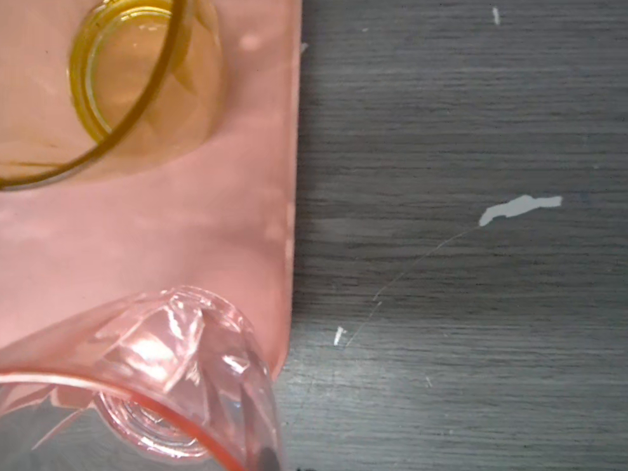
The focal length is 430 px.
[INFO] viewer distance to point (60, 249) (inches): 7.2
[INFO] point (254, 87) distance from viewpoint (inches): 6.9
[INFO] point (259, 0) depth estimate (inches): 6.8
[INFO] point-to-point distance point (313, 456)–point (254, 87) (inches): 6.1
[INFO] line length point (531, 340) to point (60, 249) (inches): 8.2
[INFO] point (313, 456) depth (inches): 7.5
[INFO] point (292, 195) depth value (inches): 6.9
